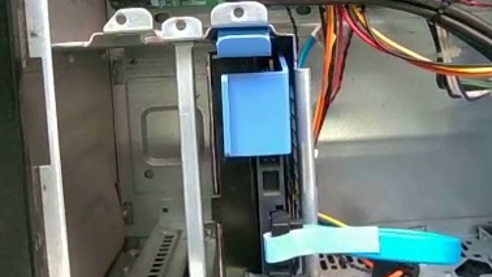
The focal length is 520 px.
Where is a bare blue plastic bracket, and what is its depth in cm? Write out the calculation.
Position in the image: (378, 243)
Edges: (264, 244), (460, 244)
Size in the image = 460 − 264 = 196 px
True size ≈ 6.4 cm
Depth = focal length × true size / size in the image = 520 × 6.4 / 196 = 17.0 cm
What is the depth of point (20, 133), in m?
0.145
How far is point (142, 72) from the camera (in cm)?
31.5
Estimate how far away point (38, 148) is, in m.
0.150
